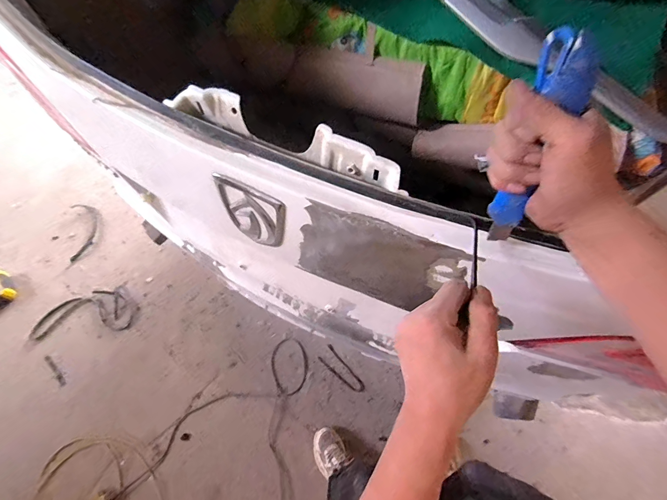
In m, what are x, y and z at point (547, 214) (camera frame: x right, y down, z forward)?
(0.174, -0.029, 0.271)

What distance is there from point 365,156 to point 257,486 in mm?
1312

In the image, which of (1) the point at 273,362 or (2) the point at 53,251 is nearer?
(1) the point at 273,362

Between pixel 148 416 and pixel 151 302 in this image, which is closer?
pixel 148 416

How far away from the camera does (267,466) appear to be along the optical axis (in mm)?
1223

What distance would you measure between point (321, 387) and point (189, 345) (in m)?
0.60

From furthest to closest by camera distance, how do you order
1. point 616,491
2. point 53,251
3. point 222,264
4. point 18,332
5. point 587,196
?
point 53,251, point 18,332, point 616,491, point 222,264, point 587,196

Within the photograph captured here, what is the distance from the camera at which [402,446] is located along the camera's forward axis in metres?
0.27

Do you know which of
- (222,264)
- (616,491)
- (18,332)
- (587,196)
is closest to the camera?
(587,196)

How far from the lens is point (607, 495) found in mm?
1260

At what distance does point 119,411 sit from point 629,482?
6.528 ft

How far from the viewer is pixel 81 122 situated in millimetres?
628

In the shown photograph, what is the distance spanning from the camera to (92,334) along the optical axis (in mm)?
1505

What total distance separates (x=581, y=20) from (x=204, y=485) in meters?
1.79

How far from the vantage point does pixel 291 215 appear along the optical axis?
1.376ft

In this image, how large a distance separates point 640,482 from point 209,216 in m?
1.76

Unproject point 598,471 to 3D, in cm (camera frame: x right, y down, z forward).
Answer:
(102.7, 85.7, 129.1)

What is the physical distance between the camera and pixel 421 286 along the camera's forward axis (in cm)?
42.1

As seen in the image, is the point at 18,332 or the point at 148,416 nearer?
the point at 148,416

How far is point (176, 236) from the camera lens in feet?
2.89

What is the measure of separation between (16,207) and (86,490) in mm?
1489

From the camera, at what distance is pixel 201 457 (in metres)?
1.28

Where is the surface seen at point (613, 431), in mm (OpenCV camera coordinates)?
(1088, 706, 1297)
